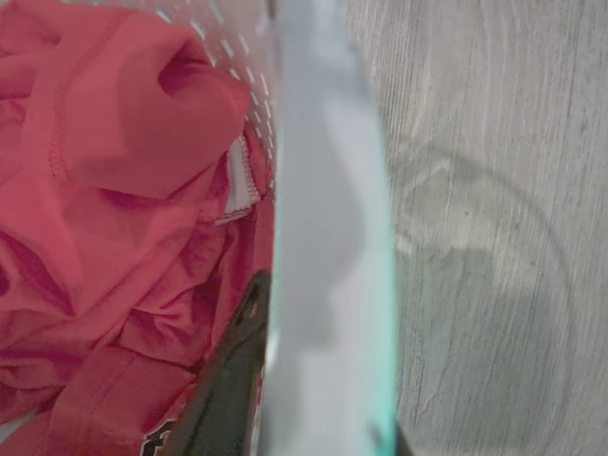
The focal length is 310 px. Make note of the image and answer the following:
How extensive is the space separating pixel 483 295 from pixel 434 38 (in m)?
0.15

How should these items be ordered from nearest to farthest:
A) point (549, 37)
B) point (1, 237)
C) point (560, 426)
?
point (1, 237)
point (549, 37)
point (560, 426)

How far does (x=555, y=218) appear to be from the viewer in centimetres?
19.0

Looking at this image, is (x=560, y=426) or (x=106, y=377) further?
(x=560, y=426)

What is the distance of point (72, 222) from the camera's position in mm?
136

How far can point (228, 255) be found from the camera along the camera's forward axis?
17.2cm

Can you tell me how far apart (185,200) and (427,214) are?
0.455ft

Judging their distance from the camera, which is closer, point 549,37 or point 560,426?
point 549,37

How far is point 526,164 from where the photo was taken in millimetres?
188

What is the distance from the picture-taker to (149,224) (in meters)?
0.14

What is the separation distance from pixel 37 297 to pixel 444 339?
0.23m

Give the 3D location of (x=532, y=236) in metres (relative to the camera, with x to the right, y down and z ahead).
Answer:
(0.135, 0.005, 0.191)

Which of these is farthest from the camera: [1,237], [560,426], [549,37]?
[560,426]

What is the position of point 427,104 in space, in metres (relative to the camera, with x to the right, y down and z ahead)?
(0.072, -0.073, 0.187)

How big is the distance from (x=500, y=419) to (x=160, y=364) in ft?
0.70

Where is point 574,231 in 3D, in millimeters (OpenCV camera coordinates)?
(159, 2, 190)

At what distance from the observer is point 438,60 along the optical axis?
0.18 m

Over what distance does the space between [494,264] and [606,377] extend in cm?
10.4

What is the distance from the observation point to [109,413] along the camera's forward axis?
146 mm

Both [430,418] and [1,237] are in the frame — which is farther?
[430,418]

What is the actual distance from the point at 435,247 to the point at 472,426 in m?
0.12

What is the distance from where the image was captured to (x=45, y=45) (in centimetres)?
12.2

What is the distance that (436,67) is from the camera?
0.18 meters
